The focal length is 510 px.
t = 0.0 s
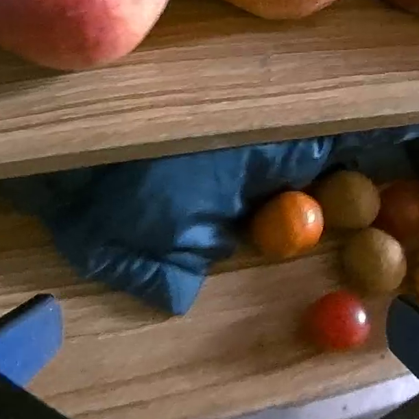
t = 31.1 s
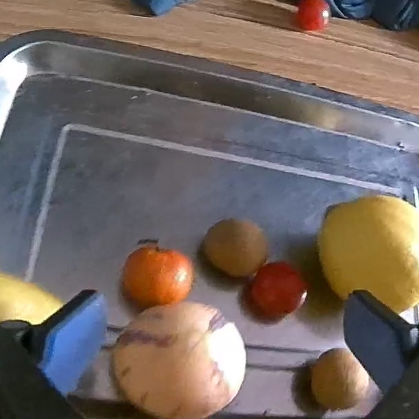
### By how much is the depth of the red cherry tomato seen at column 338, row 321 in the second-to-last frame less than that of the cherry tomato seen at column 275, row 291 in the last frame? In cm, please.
3.9 centimetres.

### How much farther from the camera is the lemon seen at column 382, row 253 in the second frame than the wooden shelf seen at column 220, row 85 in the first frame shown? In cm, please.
4.4 centimetres.

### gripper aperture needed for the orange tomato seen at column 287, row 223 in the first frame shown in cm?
~3.1 centimetres.

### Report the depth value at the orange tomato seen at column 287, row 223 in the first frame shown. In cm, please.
~19.8 centimetres.

